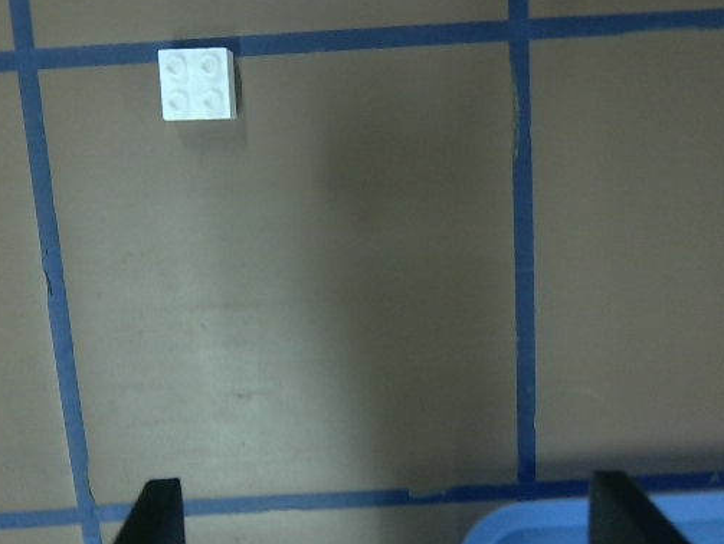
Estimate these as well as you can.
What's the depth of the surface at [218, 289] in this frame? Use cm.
around 34.5 cm

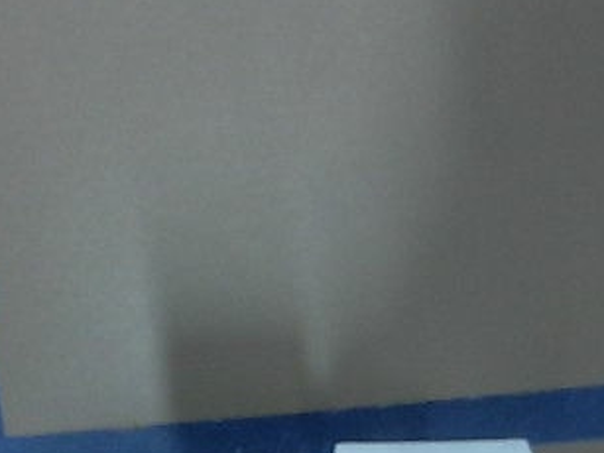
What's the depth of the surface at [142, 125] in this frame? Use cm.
around 16.3 cm

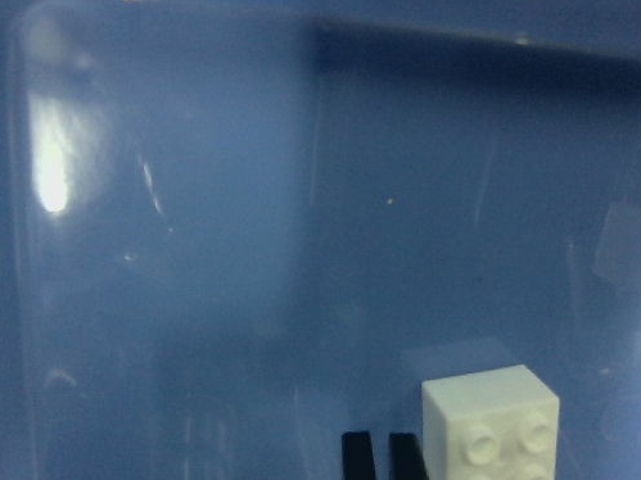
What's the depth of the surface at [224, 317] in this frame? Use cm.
around 15.6 cm

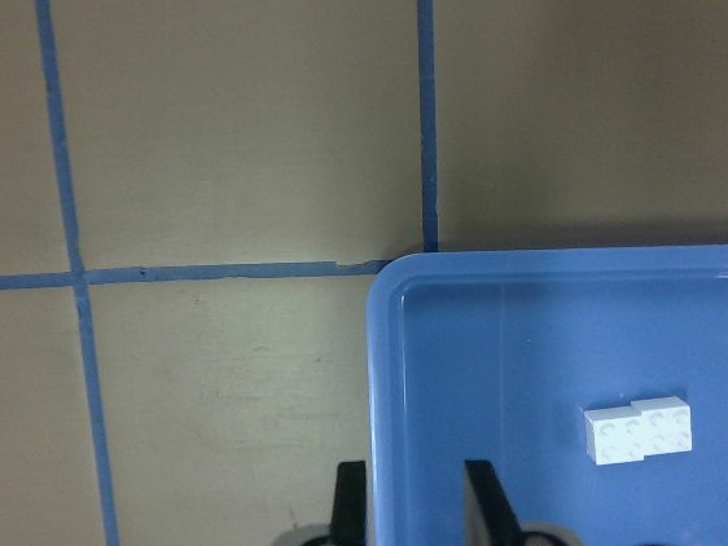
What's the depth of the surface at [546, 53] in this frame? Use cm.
around 38.1 cm

